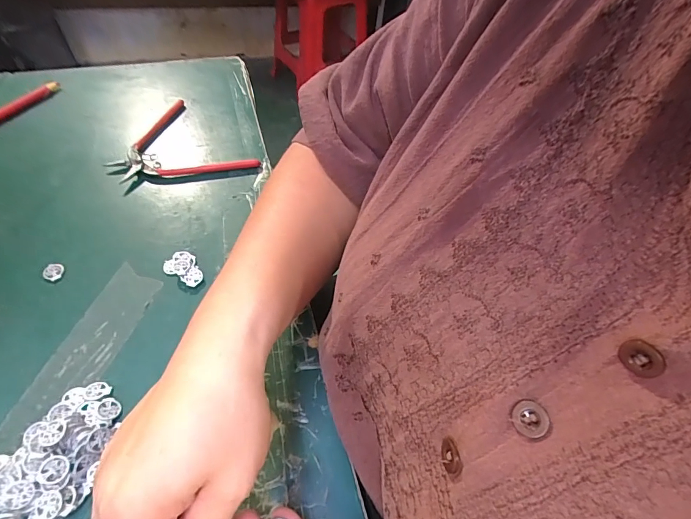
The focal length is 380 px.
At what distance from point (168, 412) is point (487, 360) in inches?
5.25

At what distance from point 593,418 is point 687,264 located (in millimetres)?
59

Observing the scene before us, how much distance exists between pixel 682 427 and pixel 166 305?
0.313 metres

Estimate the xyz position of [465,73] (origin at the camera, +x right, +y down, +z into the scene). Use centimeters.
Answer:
(5.4, -8.5, 17.1)

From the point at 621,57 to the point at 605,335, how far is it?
0.100 metres

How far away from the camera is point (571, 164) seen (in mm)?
142

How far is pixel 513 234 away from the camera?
0.152 m

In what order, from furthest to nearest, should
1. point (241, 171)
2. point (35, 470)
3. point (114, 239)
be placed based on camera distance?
point (241, 171) > point (114, 239) > point (35, 470)

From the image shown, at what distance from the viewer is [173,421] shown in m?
0.154

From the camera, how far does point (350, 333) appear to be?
0.669 feet

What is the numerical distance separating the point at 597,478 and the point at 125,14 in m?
2.015

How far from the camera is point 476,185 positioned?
161mm

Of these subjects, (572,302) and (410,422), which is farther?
(410,422)

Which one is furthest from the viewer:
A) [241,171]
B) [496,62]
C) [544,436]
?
[241,171]

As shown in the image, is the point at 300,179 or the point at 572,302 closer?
the point at 572,302

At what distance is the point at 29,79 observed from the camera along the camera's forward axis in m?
0.480

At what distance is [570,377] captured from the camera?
0.138m

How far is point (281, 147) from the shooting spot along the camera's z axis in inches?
66.29

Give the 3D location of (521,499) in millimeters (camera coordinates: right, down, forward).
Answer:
(62, 85, 133)

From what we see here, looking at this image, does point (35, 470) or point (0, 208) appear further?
point (0, 208)

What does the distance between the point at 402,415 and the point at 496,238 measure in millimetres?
91

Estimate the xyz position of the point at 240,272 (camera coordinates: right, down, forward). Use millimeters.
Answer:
(-57, 7, 206)

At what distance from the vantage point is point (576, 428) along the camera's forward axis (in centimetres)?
13.1
